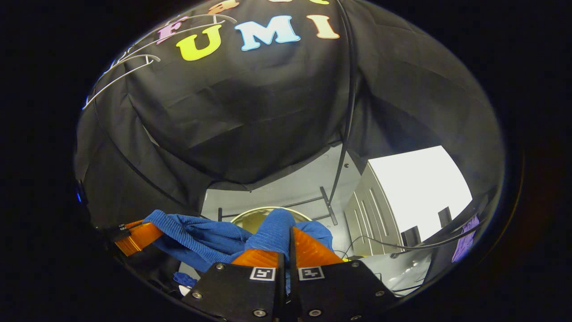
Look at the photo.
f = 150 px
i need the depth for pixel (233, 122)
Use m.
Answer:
Depth: 0.871 metres.
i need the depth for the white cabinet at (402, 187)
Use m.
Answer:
Depth: 0.406 metres.
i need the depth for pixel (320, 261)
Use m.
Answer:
Depth: 0.077 metres.
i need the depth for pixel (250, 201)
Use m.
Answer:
Depth: 1.137 metres.
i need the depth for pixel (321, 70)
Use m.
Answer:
Depth: 0.745 metres.
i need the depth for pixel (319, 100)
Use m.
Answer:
Depth: 0.926 metres.
